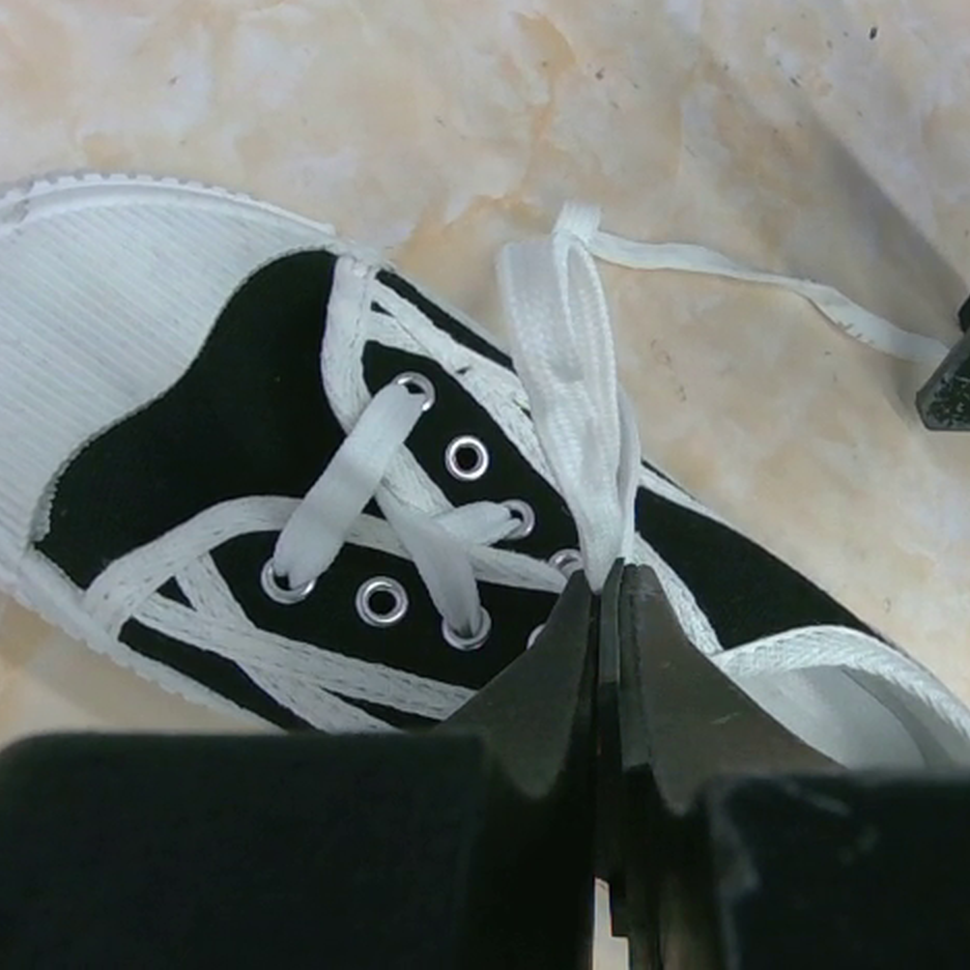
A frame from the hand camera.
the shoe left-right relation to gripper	left
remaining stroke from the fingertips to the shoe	2.2cm
